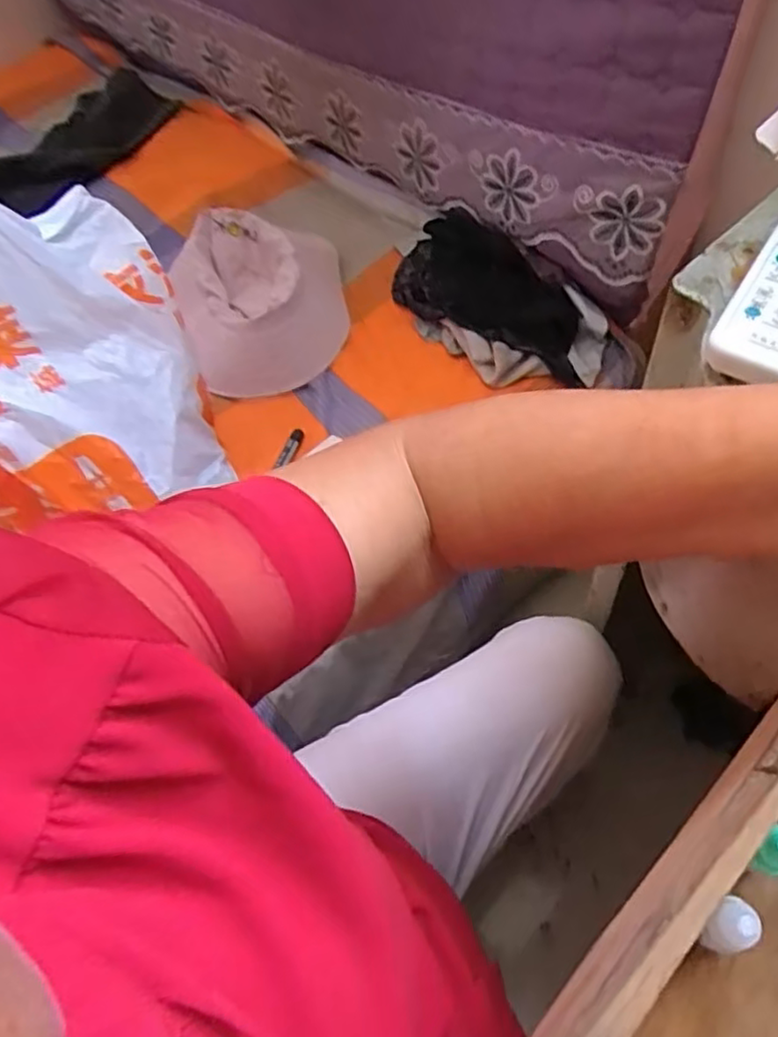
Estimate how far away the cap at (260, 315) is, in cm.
86.9
